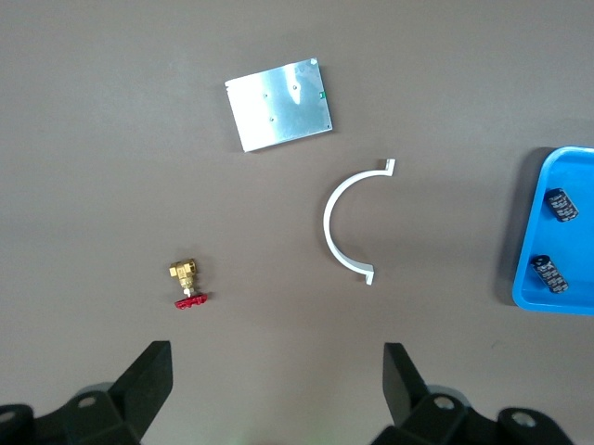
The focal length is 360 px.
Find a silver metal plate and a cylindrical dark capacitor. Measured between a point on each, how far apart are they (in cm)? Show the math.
Silver metal plate: at (279, 106), depth ≈ 50.1 cm
Cylindrical dark capacitor: at (541, 263), depth ≈ 57.1 cm
Offset in the image plane ≈ 47.3 cm
Depth offset = 57.1 - 50.1 = 7.0 cm
Distance = √(offset in the image plane² + depth offset²) = √(47.3² + 7.0²) = 47.8 cm
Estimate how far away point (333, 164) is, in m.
0.56
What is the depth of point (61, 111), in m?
0.53
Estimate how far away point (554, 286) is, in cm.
57.8
